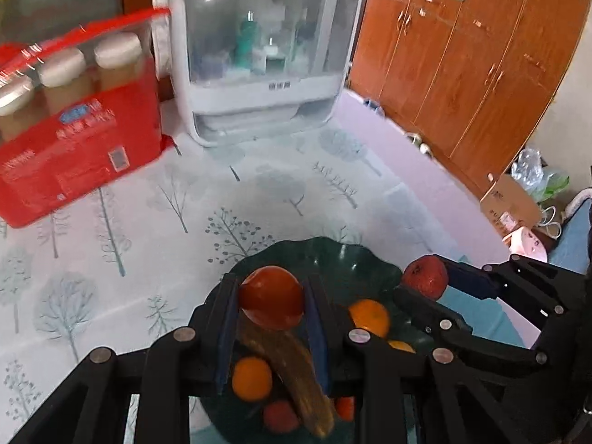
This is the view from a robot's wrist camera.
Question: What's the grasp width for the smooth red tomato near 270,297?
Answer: 29 mm

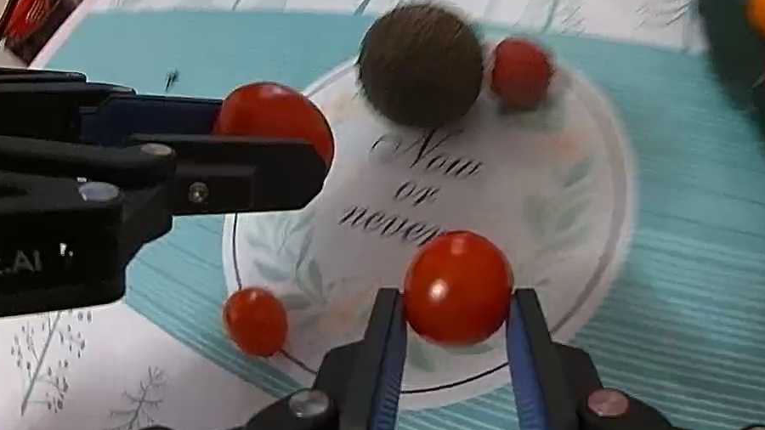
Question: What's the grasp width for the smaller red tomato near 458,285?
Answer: 25 mm

